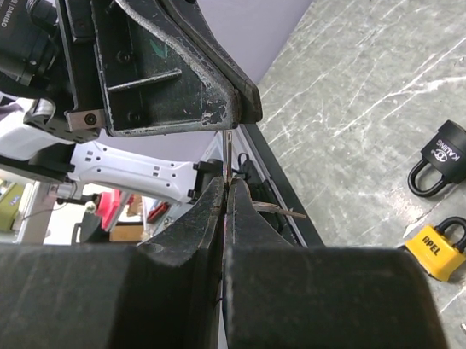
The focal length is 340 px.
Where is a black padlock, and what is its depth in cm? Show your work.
Location: (455, 153)
Edges: (423, 148), (462, 180)
Span in pixels = sqrt((462 - 423)^2 + (180 - 148)^2) = 50 px
Actual span: about 5.3 cm
Depth = focal length * actual span / span in pixels = 340 * 5.3 / 50 = 36.0 cm
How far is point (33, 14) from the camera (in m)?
0.213
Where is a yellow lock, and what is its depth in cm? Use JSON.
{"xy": [438, 255], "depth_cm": 33.2}
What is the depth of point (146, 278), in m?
0.038
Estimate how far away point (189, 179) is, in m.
0.567
